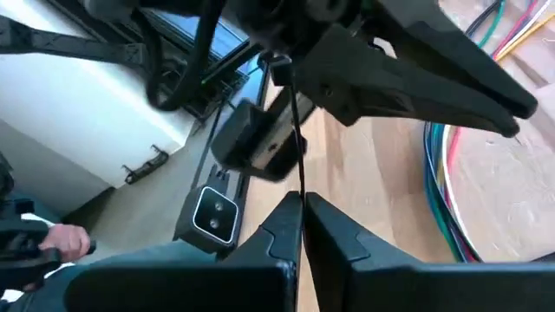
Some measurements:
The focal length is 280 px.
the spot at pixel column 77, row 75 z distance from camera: 2.225 metres
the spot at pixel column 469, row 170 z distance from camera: 0.166 metres
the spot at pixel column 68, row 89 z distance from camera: 2.302 metres
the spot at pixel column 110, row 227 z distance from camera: 2.565 metres
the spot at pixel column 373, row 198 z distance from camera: 0.196 metres
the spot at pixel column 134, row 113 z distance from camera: 2.445 metres
